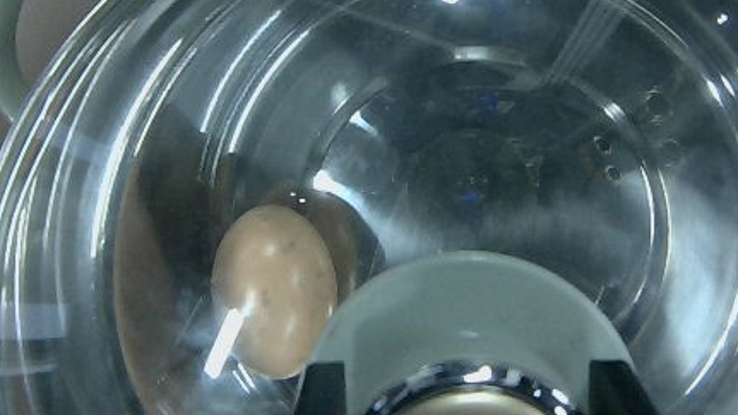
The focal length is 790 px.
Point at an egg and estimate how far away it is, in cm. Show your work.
Location: (274, 276)
Edge pixels: (236, 353), (306, 219)
Apparent size = sqrt((306 - 236)^2 + (353 - 219)^2) = 151 px
Actual size ≈ 5.1 cm
Depth = focal length * actual size / apparent size = 790 * 5.1 / 151 = 26.7 cm
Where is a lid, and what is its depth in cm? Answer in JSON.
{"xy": [557, 52], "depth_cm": 26.8}
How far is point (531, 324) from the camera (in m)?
0.15
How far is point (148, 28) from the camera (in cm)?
20.4
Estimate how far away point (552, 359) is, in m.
0.15
